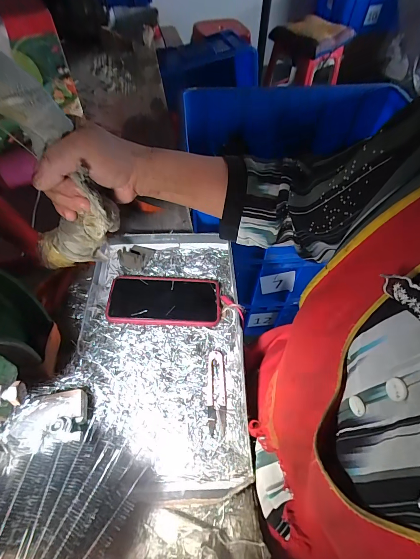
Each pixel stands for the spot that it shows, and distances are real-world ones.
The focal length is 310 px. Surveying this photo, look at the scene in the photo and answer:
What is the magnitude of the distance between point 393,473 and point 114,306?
1.185 feet

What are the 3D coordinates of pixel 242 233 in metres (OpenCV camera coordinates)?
(0.039, -0.056, 0.373)

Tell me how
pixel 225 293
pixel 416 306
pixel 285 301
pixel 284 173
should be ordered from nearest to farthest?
1. pixel 416 306
2. pixel 284 173
3. pixel 225 293
4. pixel 285 301

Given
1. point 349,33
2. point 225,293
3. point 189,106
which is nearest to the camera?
point 225,293

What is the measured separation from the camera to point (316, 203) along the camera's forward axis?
305 millimetres

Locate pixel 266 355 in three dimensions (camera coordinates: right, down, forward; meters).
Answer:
(0.084, 0.114, 0.459)

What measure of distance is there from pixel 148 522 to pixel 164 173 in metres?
0.342

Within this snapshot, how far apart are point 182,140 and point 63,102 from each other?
341 millimetres

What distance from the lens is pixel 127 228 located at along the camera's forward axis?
0.551m

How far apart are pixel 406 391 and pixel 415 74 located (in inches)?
109.38

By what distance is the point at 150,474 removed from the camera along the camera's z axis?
0.337 m

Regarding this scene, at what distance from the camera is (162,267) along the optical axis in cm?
50.2

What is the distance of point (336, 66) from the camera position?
176.0 cm

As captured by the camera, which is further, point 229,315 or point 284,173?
point 229,315

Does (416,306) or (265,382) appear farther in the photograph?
(265,382)

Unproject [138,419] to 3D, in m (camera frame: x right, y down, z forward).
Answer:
(-0.086, 0.168, 0.367)

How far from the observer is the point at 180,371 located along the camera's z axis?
0.403 metres

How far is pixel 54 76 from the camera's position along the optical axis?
0.544 meters

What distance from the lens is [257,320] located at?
110.8cm

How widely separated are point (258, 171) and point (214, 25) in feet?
6.269

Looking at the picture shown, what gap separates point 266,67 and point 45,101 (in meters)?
2.301

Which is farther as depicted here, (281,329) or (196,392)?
(281,329)

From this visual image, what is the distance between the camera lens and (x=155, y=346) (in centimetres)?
41.5
